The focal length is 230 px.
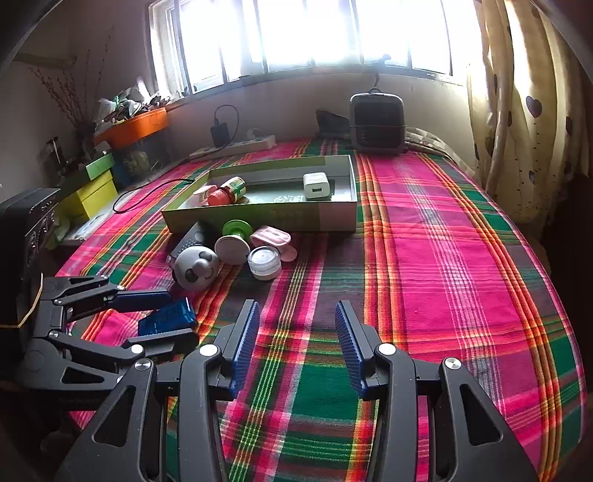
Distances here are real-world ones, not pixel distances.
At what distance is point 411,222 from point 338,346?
16.6cm

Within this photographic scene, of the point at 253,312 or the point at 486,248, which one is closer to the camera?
the point at 253,312

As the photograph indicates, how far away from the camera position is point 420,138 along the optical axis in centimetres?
45.1

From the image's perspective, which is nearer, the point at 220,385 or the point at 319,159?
the point at 220,385

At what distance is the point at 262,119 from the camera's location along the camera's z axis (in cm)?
60.4

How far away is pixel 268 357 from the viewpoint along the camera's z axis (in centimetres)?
13.8

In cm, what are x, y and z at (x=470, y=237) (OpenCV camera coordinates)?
(19.2, -1.3, 19.7)

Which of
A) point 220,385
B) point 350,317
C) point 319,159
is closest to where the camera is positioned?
point 220,385

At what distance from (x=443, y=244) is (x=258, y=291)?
18.4cm

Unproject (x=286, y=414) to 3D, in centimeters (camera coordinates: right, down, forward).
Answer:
(-0.5, 9.5, 10.6)

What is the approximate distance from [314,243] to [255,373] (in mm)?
136

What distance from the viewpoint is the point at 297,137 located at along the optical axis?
2.048 feet

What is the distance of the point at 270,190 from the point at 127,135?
0.571 meters

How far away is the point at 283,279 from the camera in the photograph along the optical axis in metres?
0.192

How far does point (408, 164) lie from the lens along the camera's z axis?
37.5 centimetres

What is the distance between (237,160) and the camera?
513 millimetres

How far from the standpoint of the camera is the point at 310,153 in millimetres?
475

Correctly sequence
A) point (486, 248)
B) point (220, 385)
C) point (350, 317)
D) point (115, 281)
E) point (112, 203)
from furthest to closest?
point (112, 203) → point (115, 281) → point (486, 248) → point (350, 317) → point (220, 385)

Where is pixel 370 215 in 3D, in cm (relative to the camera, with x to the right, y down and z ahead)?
(8.6, -3.9, 24.9)

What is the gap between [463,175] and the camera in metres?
0.322

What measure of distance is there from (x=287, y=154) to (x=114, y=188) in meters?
0.541

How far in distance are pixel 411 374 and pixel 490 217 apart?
0.928ft
